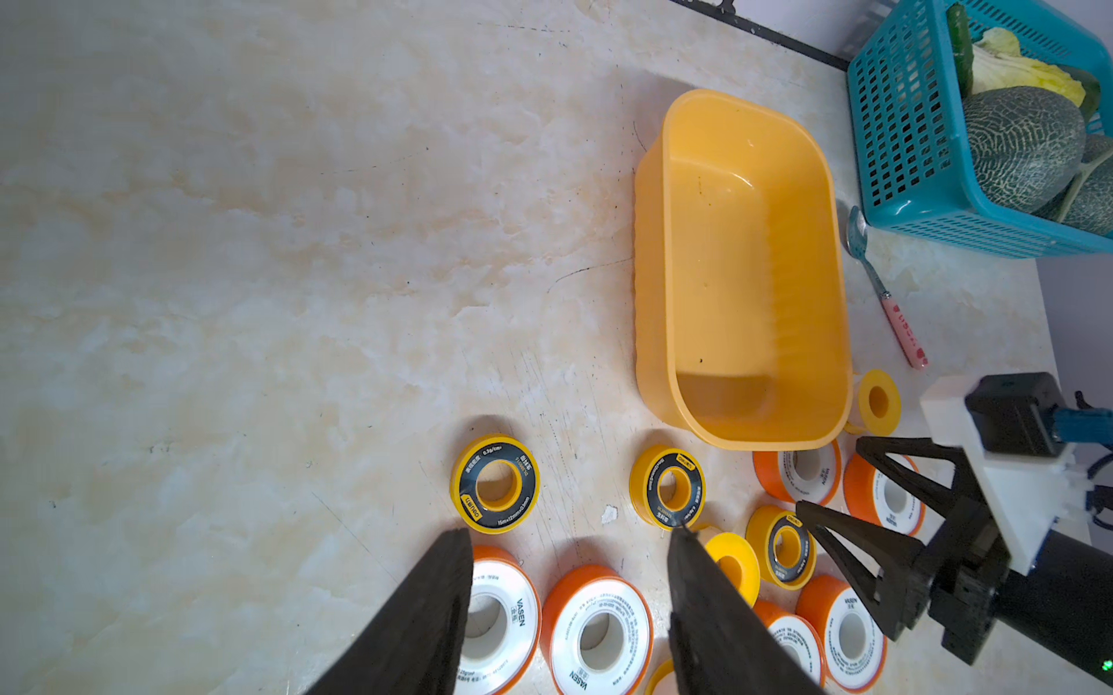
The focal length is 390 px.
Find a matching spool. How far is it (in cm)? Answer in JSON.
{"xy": [496, 512], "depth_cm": 23.6}
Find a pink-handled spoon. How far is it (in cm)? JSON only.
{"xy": [855, 225], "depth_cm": 39.8}
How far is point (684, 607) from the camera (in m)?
0.082
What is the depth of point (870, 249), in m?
0.414
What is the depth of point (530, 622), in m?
0.226
